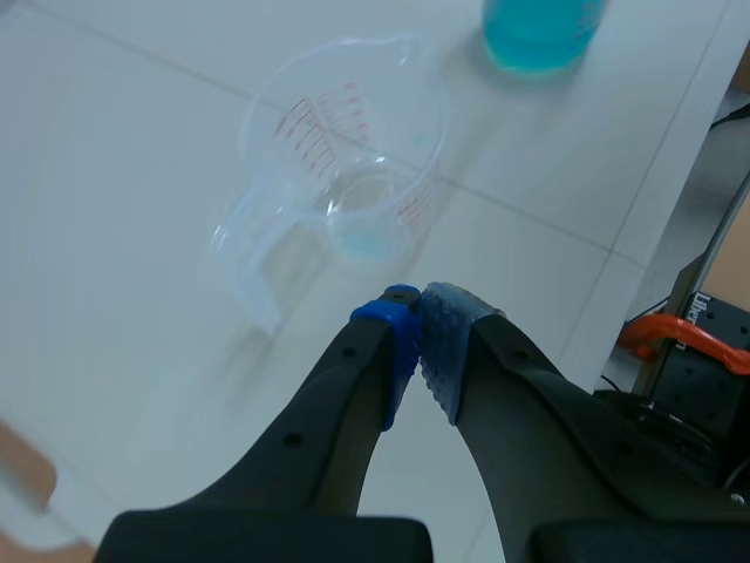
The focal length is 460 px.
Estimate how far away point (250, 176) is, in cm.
30.4
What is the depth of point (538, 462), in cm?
7.5
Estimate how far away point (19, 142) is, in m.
0.34
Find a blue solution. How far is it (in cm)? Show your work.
Position in the image: (532, 35)
Edges: (485, 37), (591, 37)
Apparent span = 591 - 485 = 106 px
Actual span ≈ 6.5 cm
Distance = focal length · actual span / apparent span = 460 · 6.5 / 106 = 28.2 cm
